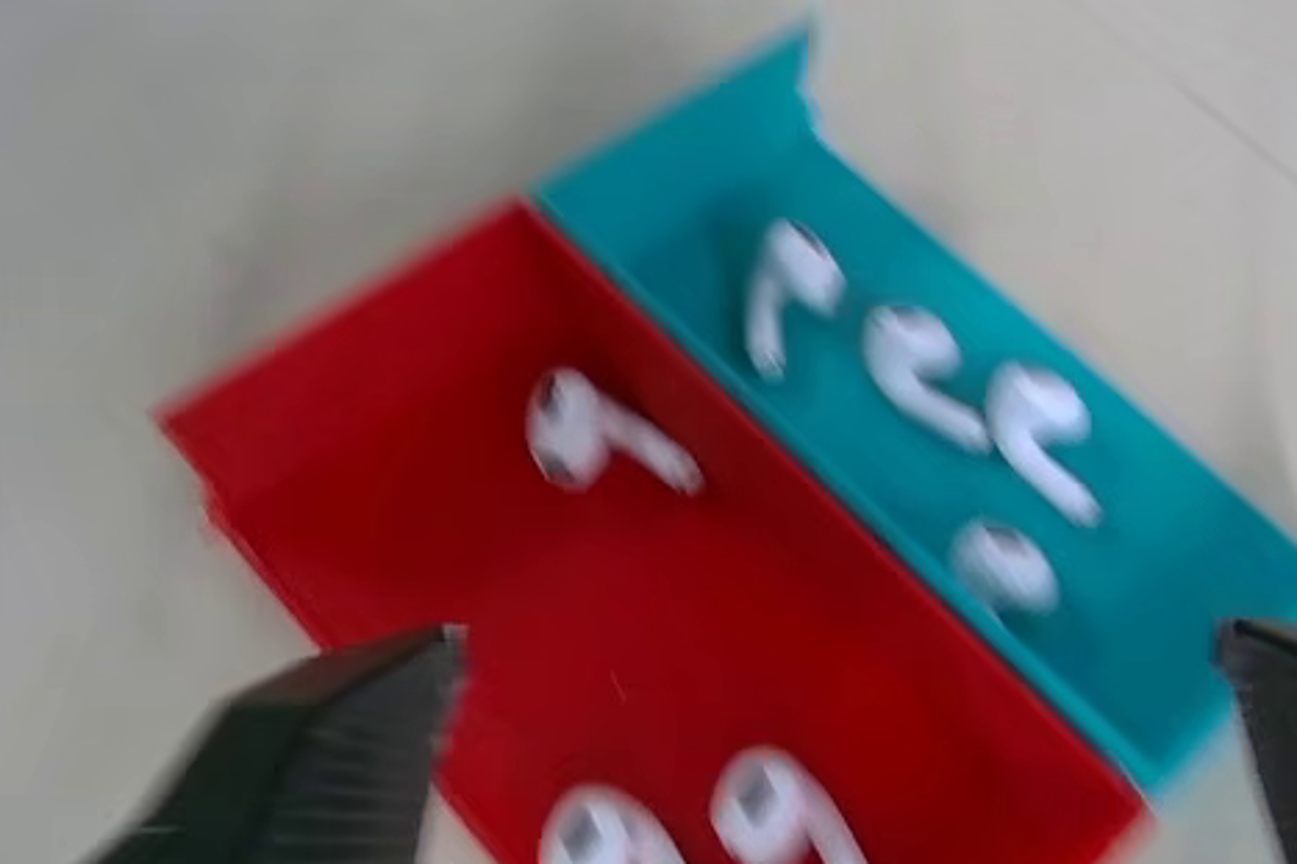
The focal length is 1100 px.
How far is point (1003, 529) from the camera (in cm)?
23.6
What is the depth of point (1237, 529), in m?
0.244
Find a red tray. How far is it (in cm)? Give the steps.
Pixel: (617, 659)
Opposite edges: (464, 818), (837, 505)
Size in the image = √((837 - 464)² + (818 - 505)²) = 487 px
Physical size ≈ 9.1 cm
Depth = focal length · physical size / size in the image = 1100 · 9.1 / 487 = 20.6 cm
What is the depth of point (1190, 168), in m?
0.292
